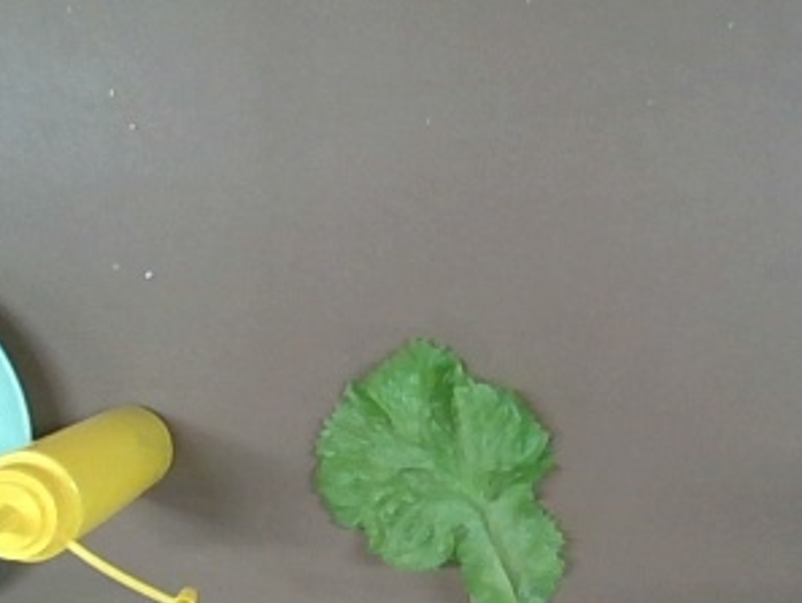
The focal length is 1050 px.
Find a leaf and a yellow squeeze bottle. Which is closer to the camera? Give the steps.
Leaf: pixel (430, 458), depth: about 55.3 cm
Yellow squeeze bottle: pixel (47, 493), depth: about 41.7 cm
Comparison: 41.7 < 55.3
Answer: yellow squeeze bottle
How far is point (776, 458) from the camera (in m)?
0.557
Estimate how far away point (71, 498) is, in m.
0.424
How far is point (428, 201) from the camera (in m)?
0.544
